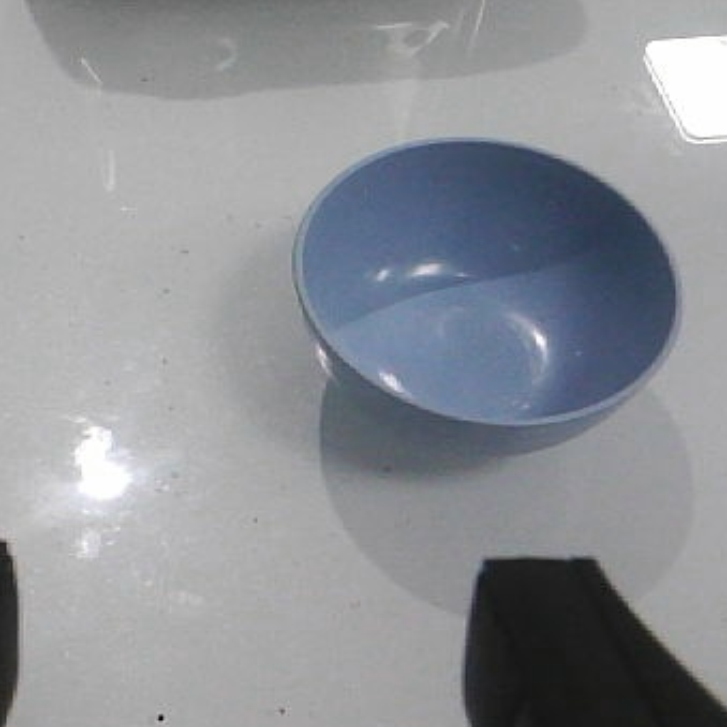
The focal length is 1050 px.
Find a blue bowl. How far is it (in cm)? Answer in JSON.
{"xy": [483, 286], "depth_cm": 43.1}
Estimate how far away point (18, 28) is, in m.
0.539
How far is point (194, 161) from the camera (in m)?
0.482
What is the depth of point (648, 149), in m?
0.487
